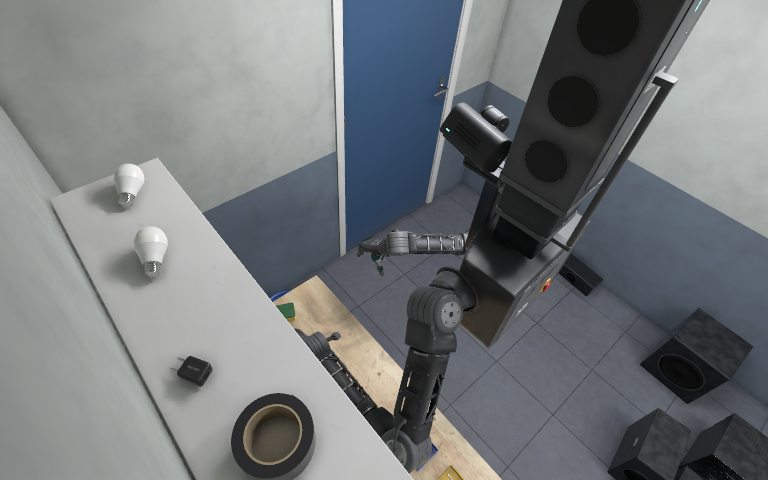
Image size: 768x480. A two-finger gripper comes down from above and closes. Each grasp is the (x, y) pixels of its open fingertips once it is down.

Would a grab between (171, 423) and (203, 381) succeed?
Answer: No

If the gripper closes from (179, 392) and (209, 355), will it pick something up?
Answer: Yes

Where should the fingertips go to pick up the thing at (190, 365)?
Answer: [[185, 390], [206, 358]]

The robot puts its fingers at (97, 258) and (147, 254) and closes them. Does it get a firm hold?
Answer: No

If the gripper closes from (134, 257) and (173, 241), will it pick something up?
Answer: Yes

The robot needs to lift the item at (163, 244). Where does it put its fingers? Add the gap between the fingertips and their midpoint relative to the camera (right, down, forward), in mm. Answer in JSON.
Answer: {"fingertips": [[131, 247], [170, 250]], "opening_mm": 77, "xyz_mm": [-453, 18, 825]}

